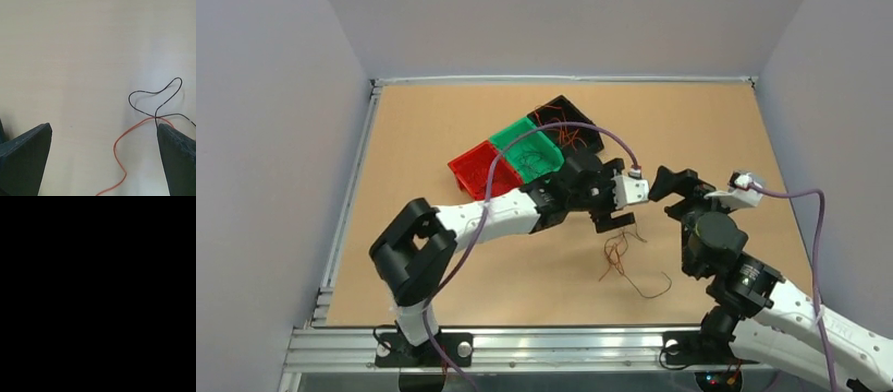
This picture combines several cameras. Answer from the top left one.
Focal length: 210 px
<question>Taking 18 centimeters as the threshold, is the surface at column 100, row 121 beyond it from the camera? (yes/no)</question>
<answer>Yes.</answer>
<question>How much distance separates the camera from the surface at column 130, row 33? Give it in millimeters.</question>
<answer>313 millimeters.</answer>
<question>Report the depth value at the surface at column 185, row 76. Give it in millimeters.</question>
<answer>269 millimeters.</answer>
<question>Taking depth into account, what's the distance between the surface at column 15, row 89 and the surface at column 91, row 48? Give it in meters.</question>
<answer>0.151 meters.</answer>
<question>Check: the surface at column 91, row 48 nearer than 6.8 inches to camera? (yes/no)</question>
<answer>No.</answer>
